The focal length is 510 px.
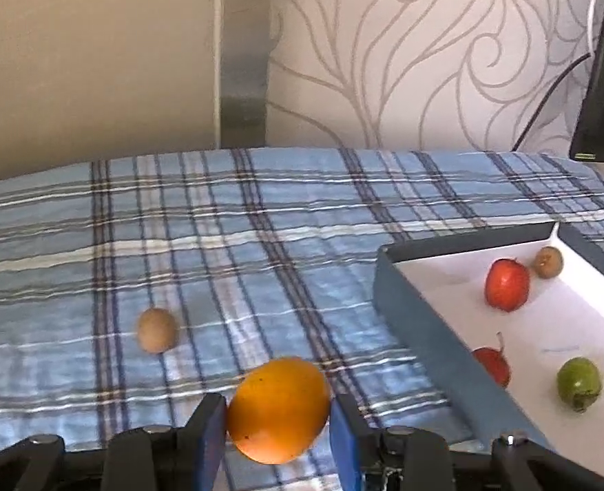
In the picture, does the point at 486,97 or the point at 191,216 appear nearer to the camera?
the point at 191,216

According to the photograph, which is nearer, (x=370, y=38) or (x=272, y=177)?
(x=272, y=177)

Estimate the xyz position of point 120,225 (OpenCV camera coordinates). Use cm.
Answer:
(-14.1, -1.7, 38.5)

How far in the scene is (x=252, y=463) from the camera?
22.6 centimetres

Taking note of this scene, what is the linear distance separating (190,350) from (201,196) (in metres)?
0.172

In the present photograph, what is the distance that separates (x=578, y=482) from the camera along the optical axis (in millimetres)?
76

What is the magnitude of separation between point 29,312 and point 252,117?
32.8cm

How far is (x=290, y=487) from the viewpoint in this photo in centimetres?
21.7

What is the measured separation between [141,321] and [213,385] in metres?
0.056

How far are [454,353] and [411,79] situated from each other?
0.475m

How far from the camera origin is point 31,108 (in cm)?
47.6

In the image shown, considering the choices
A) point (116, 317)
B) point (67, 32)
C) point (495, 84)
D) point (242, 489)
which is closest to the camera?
point (242, 489)

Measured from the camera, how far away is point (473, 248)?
0.353m

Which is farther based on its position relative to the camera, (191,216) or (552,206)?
(552,206)

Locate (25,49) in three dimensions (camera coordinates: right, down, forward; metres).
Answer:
(-0.275, -0.204, 0.442)

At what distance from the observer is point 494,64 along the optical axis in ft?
2.138

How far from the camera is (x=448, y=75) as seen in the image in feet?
2.119

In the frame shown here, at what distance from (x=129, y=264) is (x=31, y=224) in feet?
0.344

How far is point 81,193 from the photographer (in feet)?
1.325

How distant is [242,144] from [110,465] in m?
0.501

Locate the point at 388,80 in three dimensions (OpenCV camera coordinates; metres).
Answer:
(0.111, -0.211, 0.629)

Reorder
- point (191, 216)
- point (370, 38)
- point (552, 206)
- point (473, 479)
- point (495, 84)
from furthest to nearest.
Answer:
point (495, 84) → point (370, 38) → point (552, 206) → point (191, 216) → point (473, 479)

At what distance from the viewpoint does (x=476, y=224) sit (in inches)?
17.46
